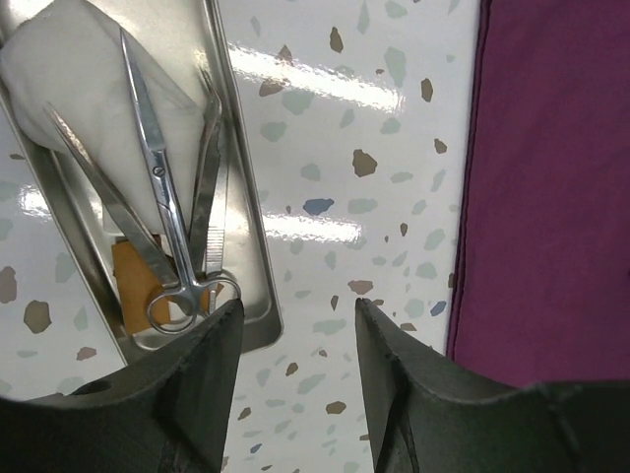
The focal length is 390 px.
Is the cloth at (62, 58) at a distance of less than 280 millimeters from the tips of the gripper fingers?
yes

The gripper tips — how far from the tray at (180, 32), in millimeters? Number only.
137

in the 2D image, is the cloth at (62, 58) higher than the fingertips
yes

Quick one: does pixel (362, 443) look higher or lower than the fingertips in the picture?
lower

